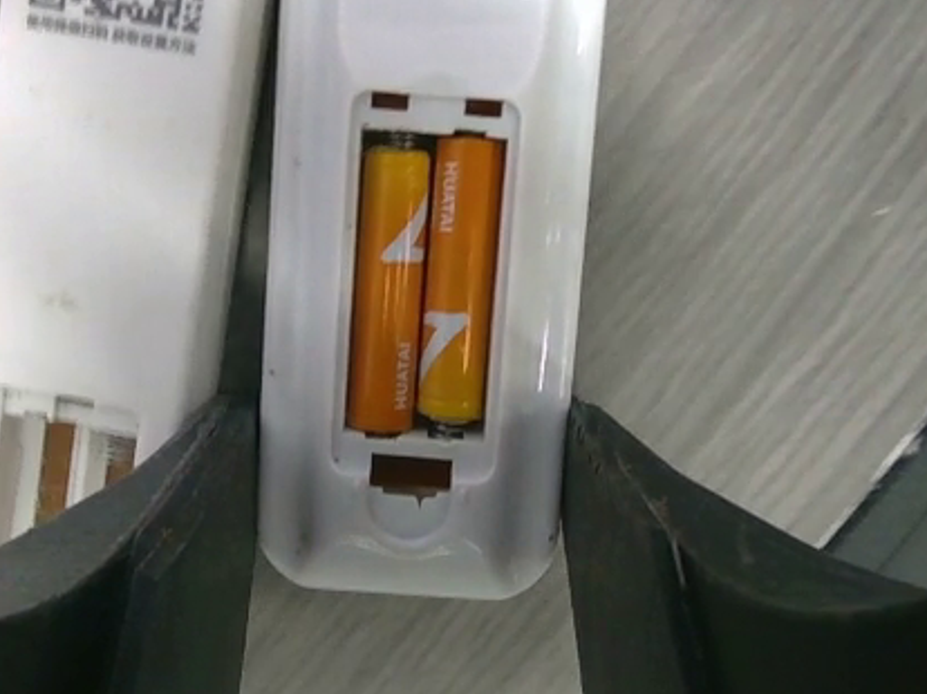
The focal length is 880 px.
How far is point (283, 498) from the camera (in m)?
0.13
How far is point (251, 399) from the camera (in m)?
0.15
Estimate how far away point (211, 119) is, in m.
0.13
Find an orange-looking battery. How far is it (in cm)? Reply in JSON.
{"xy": [395, 166], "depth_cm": 12.7}
